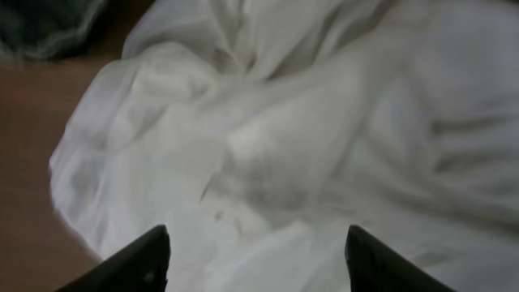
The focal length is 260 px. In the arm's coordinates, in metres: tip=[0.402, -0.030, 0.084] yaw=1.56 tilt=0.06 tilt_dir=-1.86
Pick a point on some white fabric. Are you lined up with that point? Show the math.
White fabric: at (290, 118)
Where the gripper would land: (266, 137)
Error right in the image ≈ 0.015 m
Error up in the image ≈ 0.014 m
Image right, in the arm's axes = (cos(yaw), sin(yaw)) = (cos(1.56), sin(1.56)) = (0.011, 1.000)
Image up, in the arm's axes = (-sin(yaw), cos(yaw)) = (-1.000, 0.011)
Move = error right · image right + error up · image up = 0.015 · (0.011, 1.000) + 0.014 · (-1.000, 0.011) = (-0.014, 0.015) m
Target = tip + move = (0.402, -0.030) + (-0.014, 0.015) = (0.388, -0.015) m
Distance to move = √((-0.014)² + 0.015²) = 0.021 m
Lined up (within 0.02 m)? 0.021 ≥ 0.02, so no
